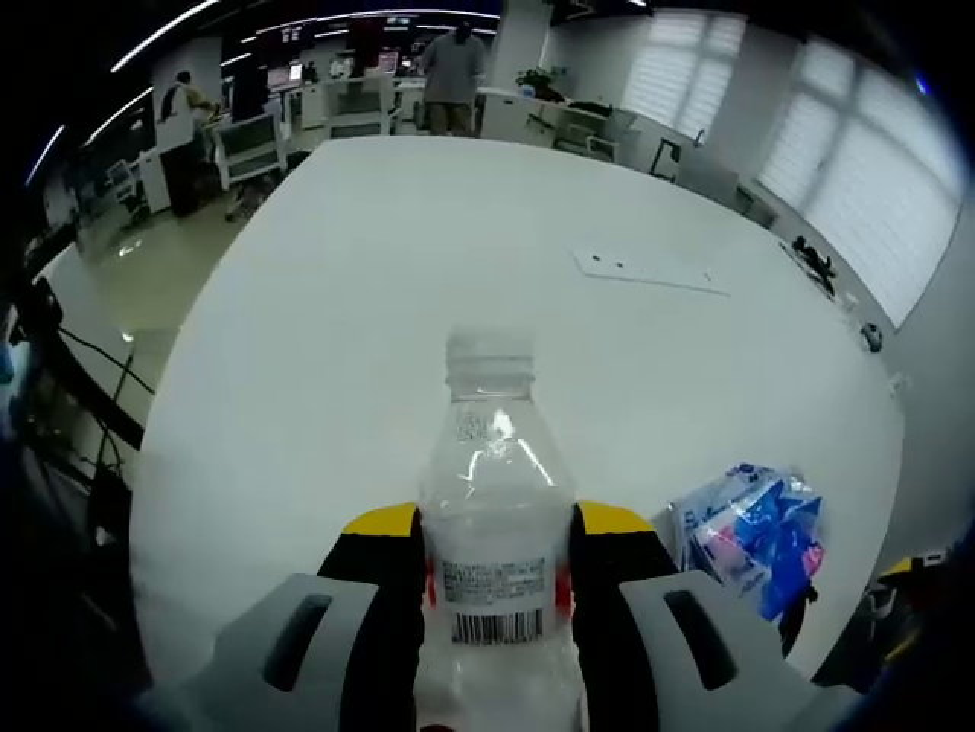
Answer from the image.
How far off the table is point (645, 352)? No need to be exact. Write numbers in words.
zero centimetres
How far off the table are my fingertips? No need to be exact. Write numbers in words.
eight centimetres
